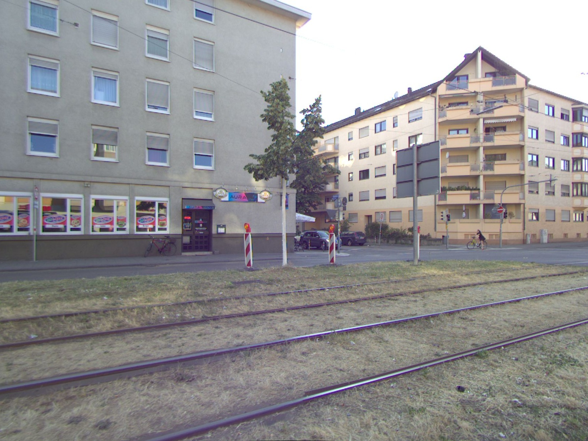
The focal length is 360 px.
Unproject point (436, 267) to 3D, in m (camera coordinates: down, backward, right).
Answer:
(1.46, -11.59, 4.54)

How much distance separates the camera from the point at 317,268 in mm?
11334

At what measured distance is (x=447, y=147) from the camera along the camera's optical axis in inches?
1524

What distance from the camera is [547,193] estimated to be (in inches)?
1572

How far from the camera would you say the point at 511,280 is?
9.30m

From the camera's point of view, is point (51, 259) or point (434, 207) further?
point (434, 207)

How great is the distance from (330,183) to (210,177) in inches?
1333

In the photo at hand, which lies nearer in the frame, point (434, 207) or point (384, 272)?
point (384, 272)

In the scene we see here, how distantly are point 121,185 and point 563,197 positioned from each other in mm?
46098

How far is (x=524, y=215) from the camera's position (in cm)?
3769

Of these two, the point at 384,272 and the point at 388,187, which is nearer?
the point at 384,272

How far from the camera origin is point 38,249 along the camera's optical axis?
54.1 ft

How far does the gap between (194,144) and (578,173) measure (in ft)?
144

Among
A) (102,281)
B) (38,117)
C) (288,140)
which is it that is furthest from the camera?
(38,117)

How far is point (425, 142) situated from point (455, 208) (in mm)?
28804

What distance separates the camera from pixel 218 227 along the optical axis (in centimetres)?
2086

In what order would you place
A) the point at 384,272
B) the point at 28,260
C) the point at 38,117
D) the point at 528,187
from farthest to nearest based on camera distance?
the point at 528,187 > the point at 38,117 > the point at 28,260 > the point at 384,272

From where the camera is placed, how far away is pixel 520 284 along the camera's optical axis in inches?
345

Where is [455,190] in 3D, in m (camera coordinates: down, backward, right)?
(-2.88, -36.83, 16.45)

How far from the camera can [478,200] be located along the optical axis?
119 feet

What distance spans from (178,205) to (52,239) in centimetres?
597

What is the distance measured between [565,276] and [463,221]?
28.0 meters

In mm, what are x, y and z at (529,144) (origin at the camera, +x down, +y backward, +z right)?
(-7686, -38213, 24797)
